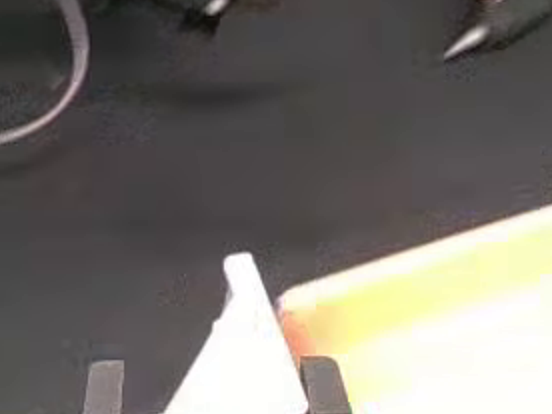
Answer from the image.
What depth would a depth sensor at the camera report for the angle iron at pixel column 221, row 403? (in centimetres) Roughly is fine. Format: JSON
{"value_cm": 15}
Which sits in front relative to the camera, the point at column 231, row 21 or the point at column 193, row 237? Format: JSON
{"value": "point at column 193, row 237"}
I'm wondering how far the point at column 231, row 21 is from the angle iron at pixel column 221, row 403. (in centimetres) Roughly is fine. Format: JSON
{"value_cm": 31}
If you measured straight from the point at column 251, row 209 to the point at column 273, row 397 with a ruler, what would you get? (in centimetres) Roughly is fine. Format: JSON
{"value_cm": 19}
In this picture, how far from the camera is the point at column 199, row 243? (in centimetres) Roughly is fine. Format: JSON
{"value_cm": 33}
